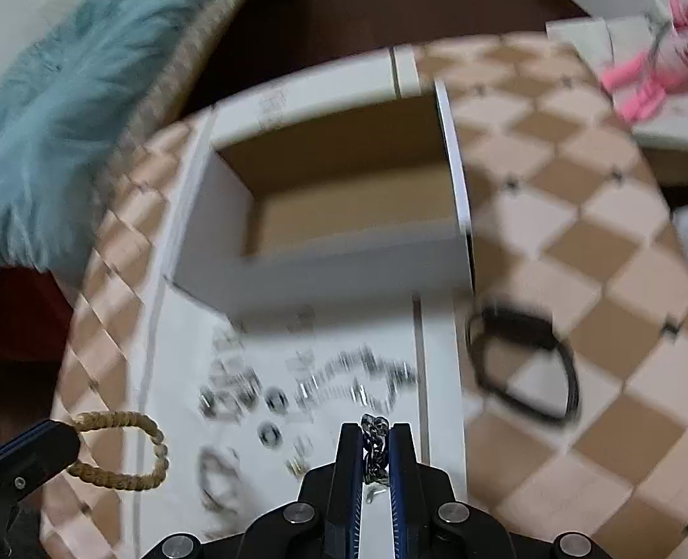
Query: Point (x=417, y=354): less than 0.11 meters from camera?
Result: Nope.
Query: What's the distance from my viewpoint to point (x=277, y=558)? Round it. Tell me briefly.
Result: That's 0.06 meters.
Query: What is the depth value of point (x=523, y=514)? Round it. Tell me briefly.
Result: Looks like 0.16 meters.
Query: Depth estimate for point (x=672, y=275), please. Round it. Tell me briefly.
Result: Its depth is about 0.19 meters.
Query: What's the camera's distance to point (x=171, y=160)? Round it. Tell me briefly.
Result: 0.44 meters.
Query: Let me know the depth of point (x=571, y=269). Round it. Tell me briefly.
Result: 0.22 meters.
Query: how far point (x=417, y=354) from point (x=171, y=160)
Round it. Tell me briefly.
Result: Straight line: 0.38 meters.
